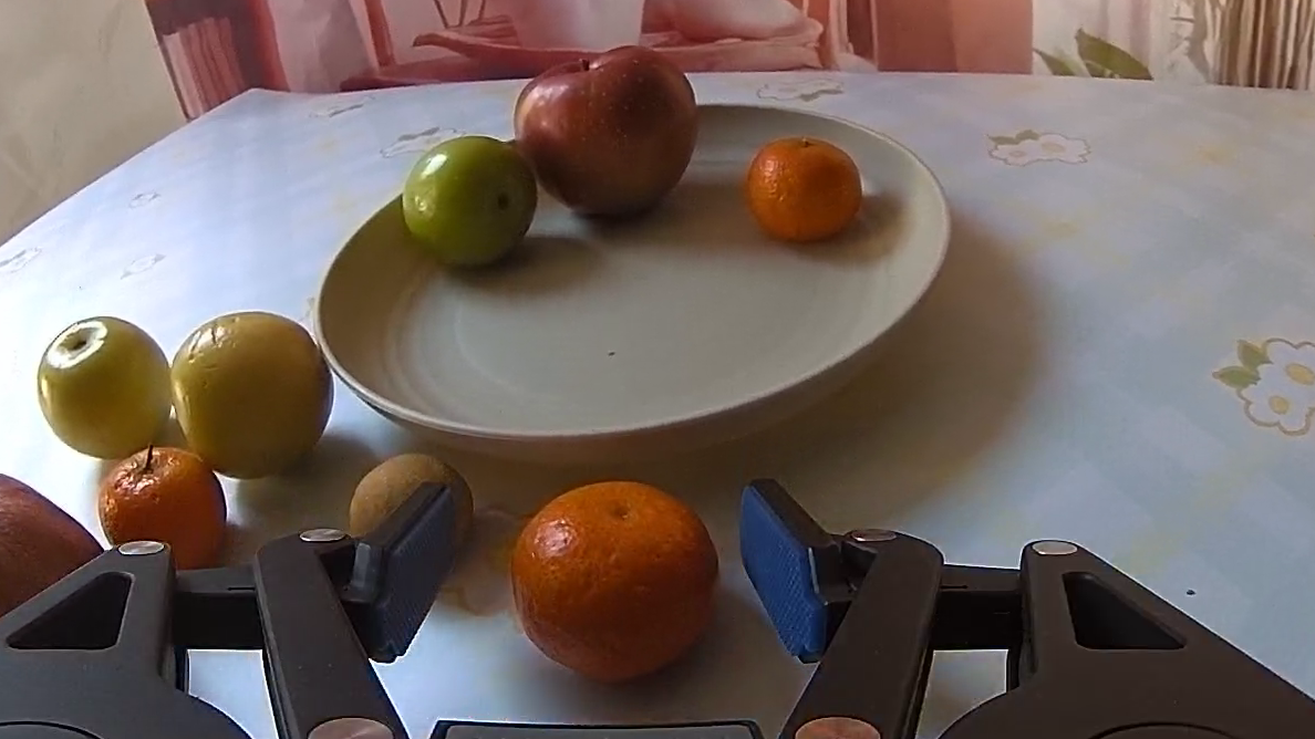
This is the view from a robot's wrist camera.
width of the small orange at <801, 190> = 0.040 m
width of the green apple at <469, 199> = 0.049 m
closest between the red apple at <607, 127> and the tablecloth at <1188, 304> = The tablecloth
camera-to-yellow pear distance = 0.208 m
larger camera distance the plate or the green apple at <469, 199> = The green apple
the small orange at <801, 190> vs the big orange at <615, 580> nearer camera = The big orange
